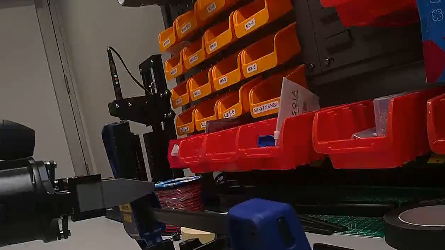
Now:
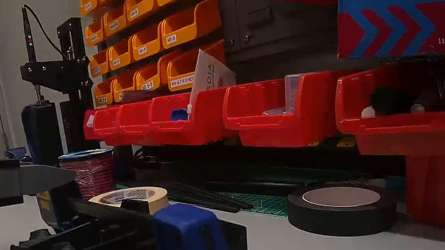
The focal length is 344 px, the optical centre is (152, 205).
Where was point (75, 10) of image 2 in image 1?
[153, 47]
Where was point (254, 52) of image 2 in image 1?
[335, 75]
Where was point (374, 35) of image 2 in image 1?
out of view
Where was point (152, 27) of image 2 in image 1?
[231, 57]
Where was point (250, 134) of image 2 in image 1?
[341, 157]
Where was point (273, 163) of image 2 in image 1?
[361, 183]
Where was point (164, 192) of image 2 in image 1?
hidden
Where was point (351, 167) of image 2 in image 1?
[443, 183]
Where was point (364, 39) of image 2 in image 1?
out of view
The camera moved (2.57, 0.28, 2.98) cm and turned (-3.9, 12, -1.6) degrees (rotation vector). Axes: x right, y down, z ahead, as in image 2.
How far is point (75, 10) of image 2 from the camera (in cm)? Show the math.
Same point in image 1: (153, 47)
Lens distortion: too large to triangulate
Estimated depth ≈ 123.3 cm
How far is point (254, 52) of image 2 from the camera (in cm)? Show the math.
Same point in image 1: (335, 75)
Lens distortion: too large to triangulate
Estimated depth ≈ 55.8 cm
